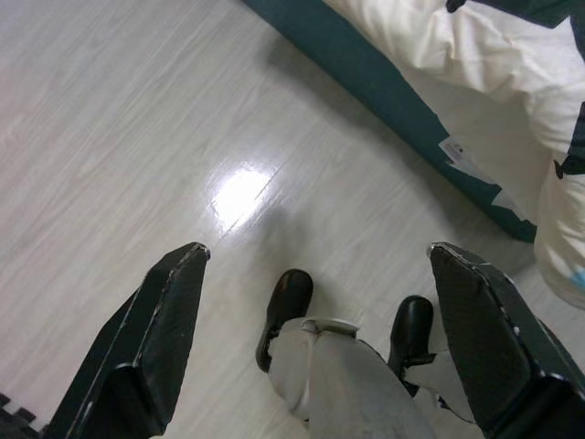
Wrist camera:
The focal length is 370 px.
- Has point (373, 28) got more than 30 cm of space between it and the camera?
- Yep.
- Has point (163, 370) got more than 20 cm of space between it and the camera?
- Nope.
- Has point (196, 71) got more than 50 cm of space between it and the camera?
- Yep.
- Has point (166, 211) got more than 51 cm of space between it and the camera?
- Yep.
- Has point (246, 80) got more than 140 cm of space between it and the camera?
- Nope.
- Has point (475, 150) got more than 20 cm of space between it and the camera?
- Yep.
